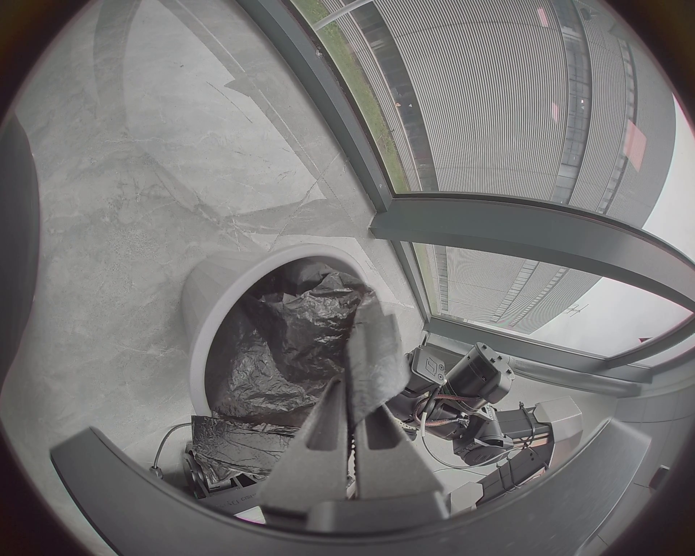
please estimate depth for point (463, 178)
=> approx. 46.1 centimetres
Depth-wise, which is further back, point (419, 369) or point (445, 146)?
=> point (445, 146)
Depth-wise, which is further back, point (436, 177) or point (251, 124)?
=> point (436, 177)
Tell me the distance from the viewpoint to point (345, 119).
=> approx. 39.3 centimetres
What is the distance between point (419, 369) and point (345, 119), measured point to point?
=> approx. 55.1 centimetres
Point (184, 334) is how far from the camera?
=> approx. 25.6 centimetres
Find the distance between point (445, 146) and point (251, 124).
=> approx. 46.9 centimetres
how far away is point (184, 334) from point (436, 177)
=> approx. 74.5 centimetres
